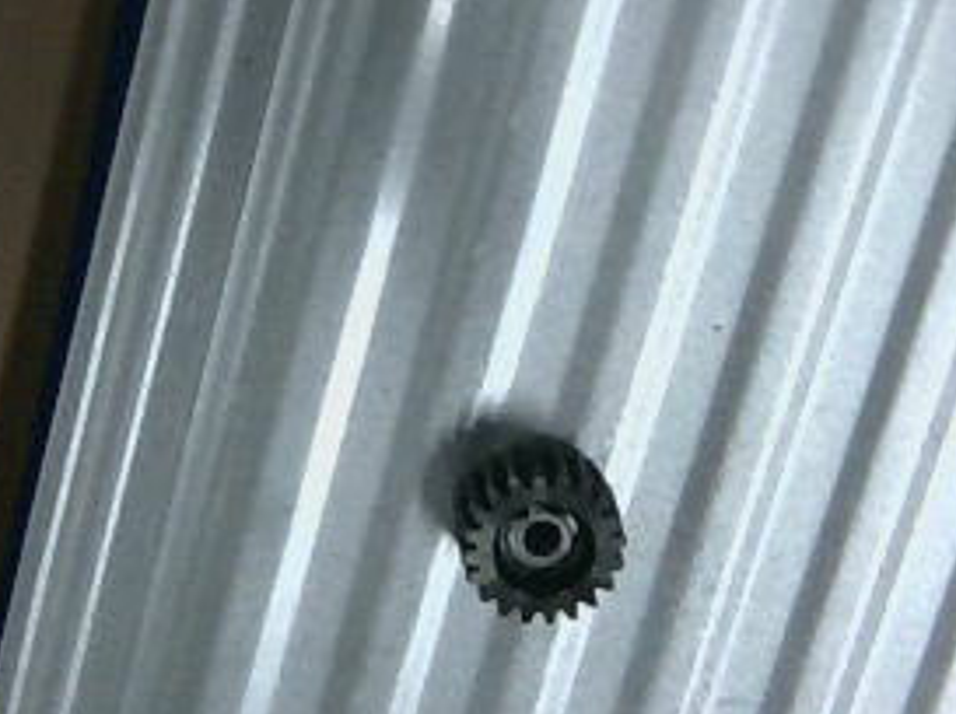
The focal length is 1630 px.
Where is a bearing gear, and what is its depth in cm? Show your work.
Pixel: (541, 523)
Endpoints: (512, 450), (566, 612)
Apparent size = sqrt((566 - 512)^2 + (612 - 450)^2) = 171 px
Actual size ≈ 2.3 cm
Depth = focal length * actual size / apparent size = 1630 * 2.3 / 171 = 21.9 cm
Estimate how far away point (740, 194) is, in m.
0.201
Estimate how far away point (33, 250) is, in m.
0.203
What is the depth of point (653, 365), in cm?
20.7
